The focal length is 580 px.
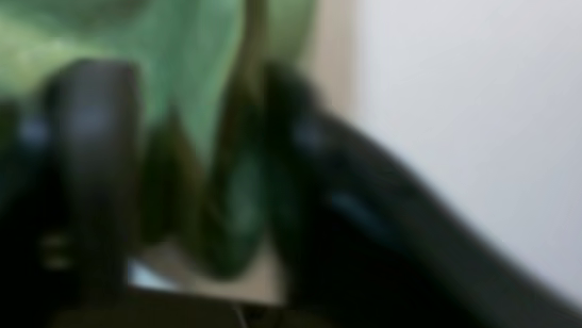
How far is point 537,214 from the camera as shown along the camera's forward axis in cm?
16.2

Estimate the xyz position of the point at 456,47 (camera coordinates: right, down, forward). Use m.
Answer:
(0.040, -0.029, 0.154)

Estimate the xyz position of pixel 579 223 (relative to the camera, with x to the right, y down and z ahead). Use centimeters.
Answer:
(7.3, 1.5, 16.5)

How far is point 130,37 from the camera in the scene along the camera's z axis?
0.120 meters

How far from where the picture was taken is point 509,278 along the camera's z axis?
69 millimetres

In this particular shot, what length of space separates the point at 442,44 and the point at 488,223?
47mm

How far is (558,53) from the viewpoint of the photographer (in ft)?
0.527

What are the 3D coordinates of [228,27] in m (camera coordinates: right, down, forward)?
(-0.013, -0.028, 0.118)

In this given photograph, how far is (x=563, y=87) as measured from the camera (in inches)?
6.36

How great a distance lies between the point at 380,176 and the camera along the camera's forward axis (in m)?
0.086

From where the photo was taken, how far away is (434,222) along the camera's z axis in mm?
78

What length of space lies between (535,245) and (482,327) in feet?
0.357

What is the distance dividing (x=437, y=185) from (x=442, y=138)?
1.2 centimetres

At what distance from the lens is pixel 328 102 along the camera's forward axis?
0.478 feet

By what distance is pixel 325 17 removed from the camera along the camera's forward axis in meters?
0.145
